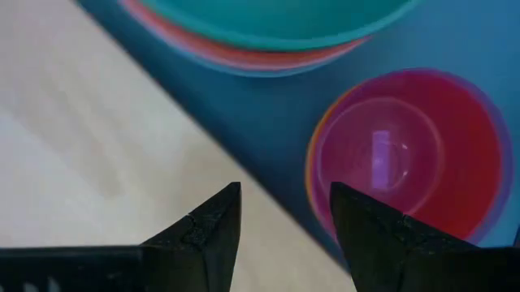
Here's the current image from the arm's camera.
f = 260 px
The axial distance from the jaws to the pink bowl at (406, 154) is 7.5 centimetres.
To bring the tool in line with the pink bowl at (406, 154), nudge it right.
